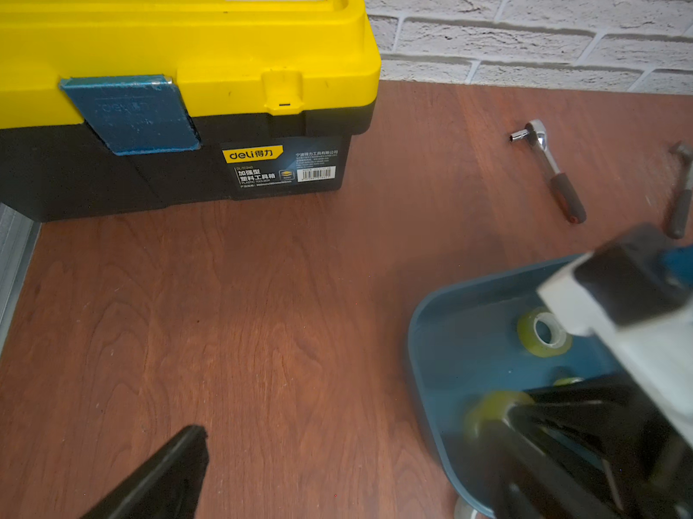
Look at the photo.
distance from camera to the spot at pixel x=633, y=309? Close to 13 centimetres.
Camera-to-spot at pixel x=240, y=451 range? Around 26 centimetres.
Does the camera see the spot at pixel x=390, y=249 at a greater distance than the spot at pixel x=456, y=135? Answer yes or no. No
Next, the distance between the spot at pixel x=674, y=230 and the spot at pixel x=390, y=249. I get 39 centimetres.
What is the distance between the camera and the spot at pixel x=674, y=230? Close to 39 centimetres.
